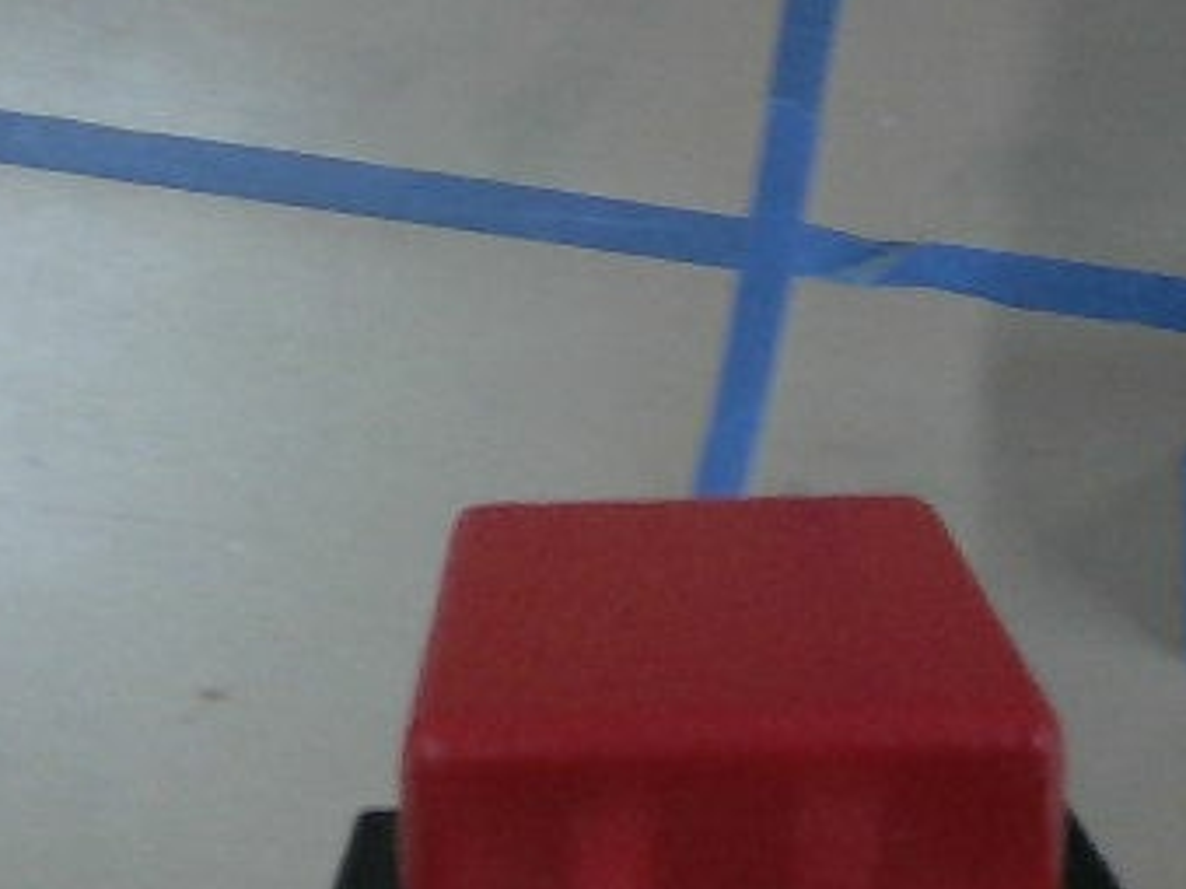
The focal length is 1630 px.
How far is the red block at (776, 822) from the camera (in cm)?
12.4
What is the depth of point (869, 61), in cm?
28.4
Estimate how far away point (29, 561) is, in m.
0.323
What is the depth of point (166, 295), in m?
0.305
